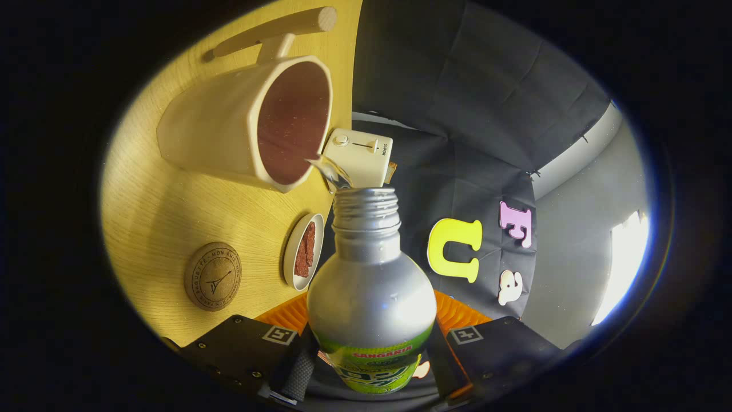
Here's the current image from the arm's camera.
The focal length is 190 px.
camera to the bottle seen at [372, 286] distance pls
0.073 m.
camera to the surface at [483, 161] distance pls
0.951 m.
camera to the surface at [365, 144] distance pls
0.411 m.
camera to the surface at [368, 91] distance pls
0.742 m.
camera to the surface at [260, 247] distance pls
0.218 m.
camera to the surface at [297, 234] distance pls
0.307 m.
